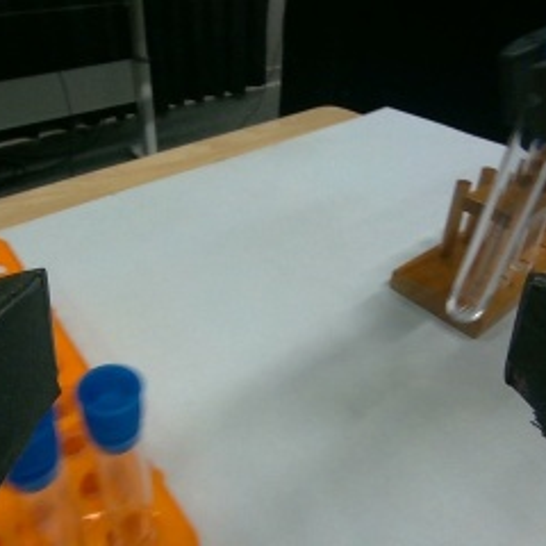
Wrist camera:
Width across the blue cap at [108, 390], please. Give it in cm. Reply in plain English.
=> In reality, the blue cap at [108, 390] is 1.3 centimetres wide.
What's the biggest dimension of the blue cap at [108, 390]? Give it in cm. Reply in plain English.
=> Measured along its longest side, the blue cap at [108, 390] is about 2.2 centimetres.
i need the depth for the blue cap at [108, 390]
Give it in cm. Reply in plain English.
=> The camera is separated from the blue cap at [108, 390] by 12.1 centimetres.
